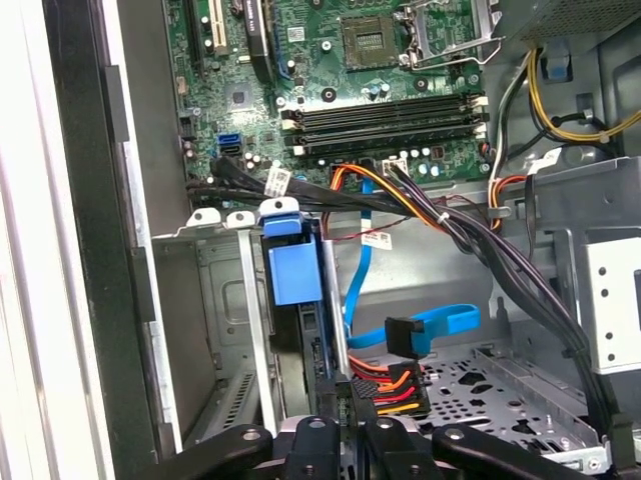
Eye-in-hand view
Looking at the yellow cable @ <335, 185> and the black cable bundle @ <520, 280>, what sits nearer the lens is the black cable bundle.
